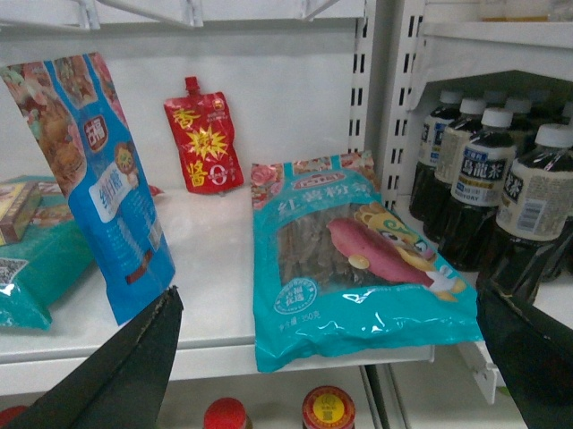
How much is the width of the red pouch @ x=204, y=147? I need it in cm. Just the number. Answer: 9.1
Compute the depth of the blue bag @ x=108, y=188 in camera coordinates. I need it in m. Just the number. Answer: 0.303
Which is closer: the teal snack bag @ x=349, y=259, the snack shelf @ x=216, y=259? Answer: teal snack bag
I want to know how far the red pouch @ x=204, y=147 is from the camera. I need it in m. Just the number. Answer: 0.560
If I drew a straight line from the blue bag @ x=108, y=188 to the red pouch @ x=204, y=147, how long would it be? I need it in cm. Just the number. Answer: 27.3
